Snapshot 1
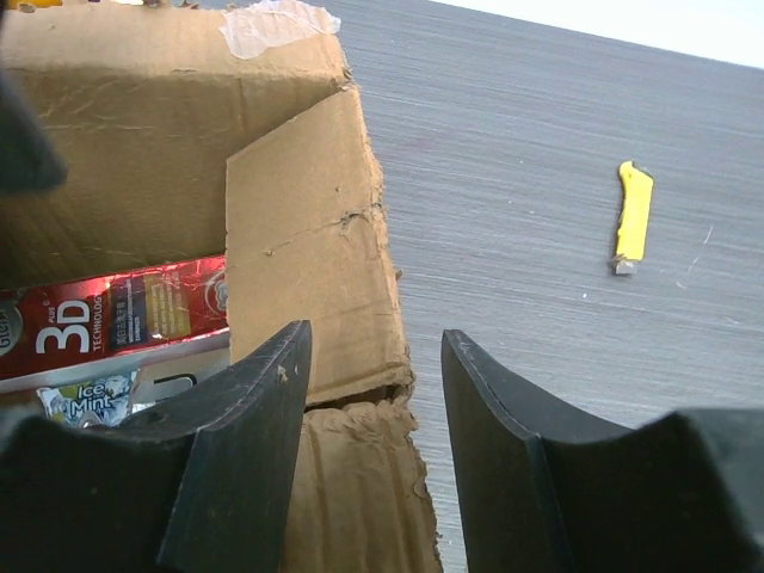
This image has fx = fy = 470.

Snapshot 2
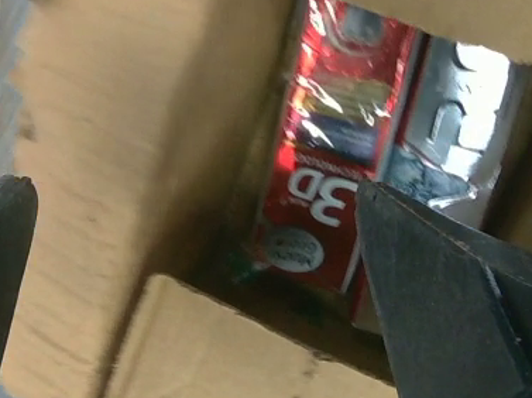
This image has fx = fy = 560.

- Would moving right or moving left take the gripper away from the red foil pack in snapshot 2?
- left
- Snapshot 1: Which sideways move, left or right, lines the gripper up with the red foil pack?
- left
